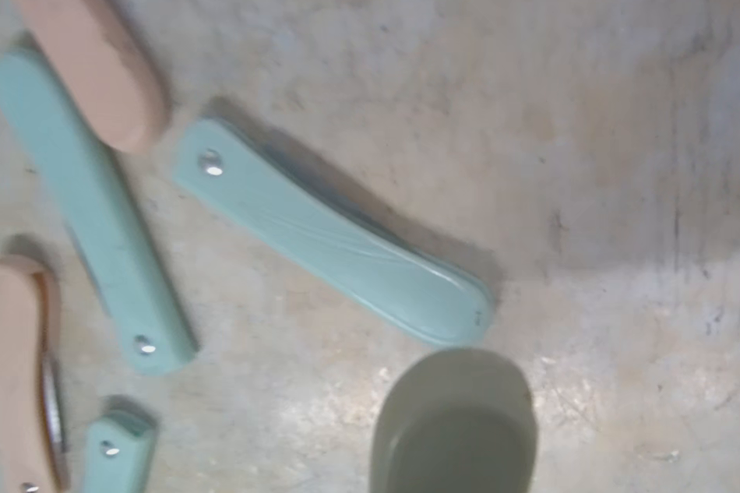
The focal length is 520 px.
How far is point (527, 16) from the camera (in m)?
0.124
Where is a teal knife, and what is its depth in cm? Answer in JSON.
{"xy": [69, 156], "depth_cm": 15.6}
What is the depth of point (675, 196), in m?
0.129
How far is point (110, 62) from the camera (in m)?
0.141
